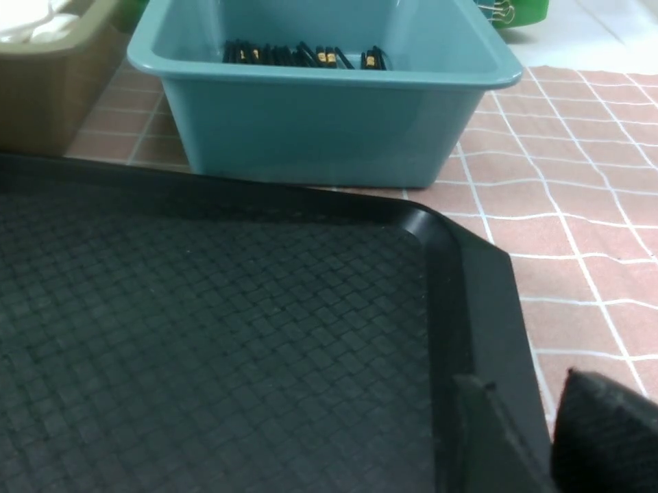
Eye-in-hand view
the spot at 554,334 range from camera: 341mm
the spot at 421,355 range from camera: 309mm
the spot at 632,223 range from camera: 431mm
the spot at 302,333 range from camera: 311mm
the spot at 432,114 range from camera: 379mm
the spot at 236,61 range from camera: 575mm
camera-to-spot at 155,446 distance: 254mm
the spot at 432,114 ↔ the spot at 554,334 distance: 145mm
